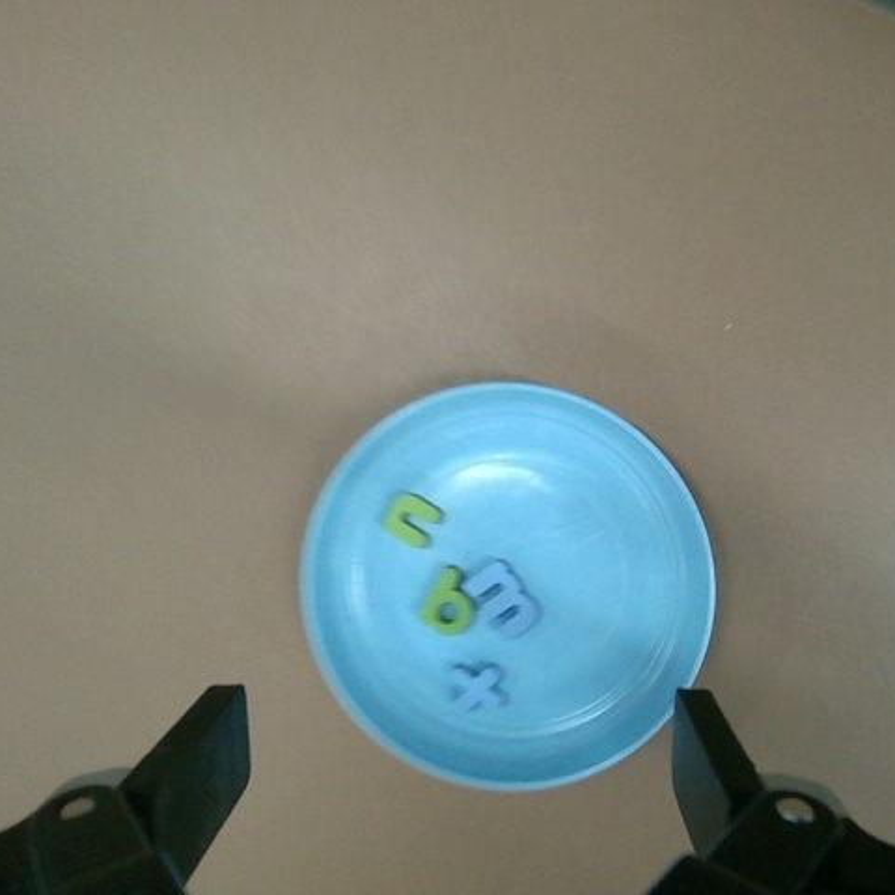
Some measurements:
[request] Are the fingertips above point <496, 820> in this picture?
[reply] Yes.
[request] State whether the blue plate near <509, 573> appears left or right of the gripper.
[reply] The answer is right.
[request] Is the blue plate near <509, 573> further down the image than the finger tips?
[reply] No.
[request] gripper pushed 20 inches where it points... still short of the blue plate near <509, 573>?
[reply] No.
